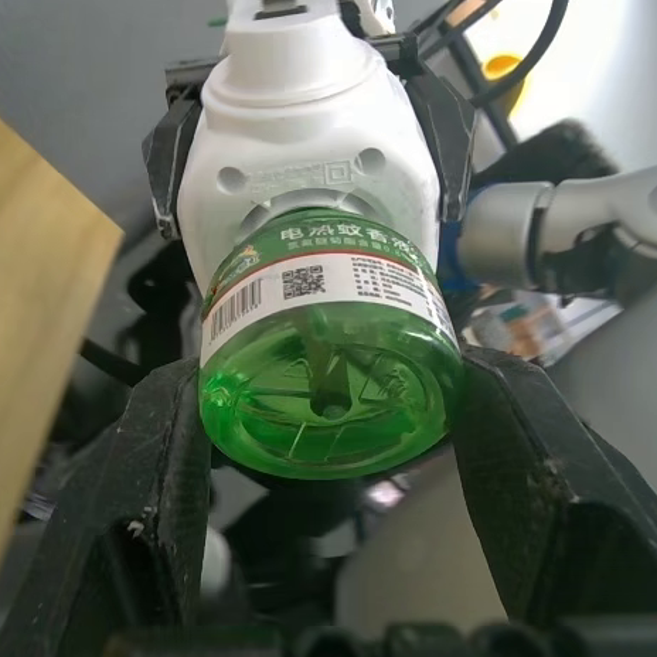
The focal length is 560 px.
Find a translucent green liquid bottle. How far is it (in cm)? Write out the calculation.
Position in the image: (330, 358)
Edges: (203, 343), (456, 343)
Span in pixels = 456 − 203 = 253 px
Physical span ≈ 3.6 cm
Depth = focal length × physical span ÷ span in pixels = 560 × 3.6 ÷ 253 = 8.0 cm
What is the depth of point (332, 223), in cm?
8.9
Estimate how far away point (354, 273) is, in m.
0.078
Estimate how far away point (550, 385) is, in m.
0.076
